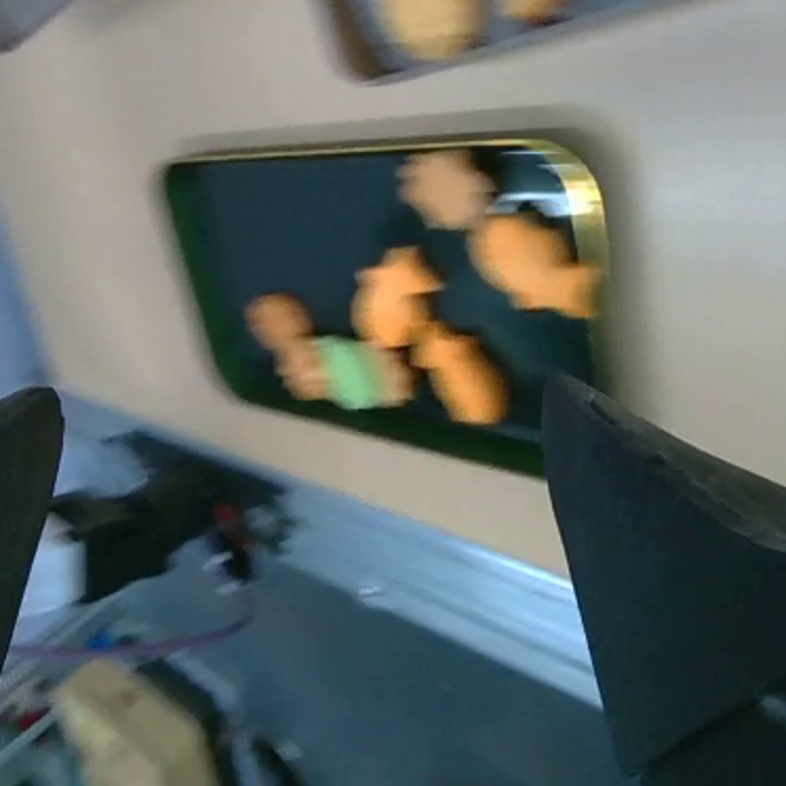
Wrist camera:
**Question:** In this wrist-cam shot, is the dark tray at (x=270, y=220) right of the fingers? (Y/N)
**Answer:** N

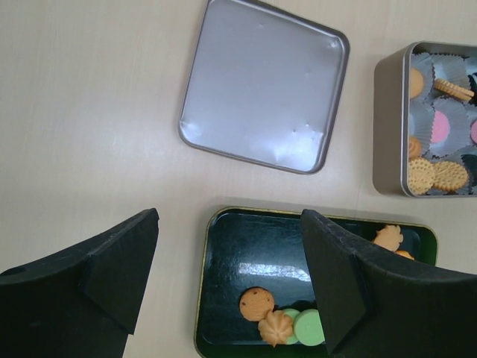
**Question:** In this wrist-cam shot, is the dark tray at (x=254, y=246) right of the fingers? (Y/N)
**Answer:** Y

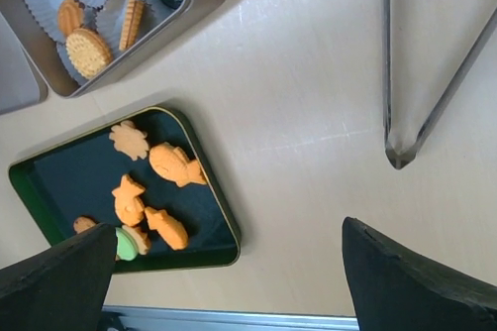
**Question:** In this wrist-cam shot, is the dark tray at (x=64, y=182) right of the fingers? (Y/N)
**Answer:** N

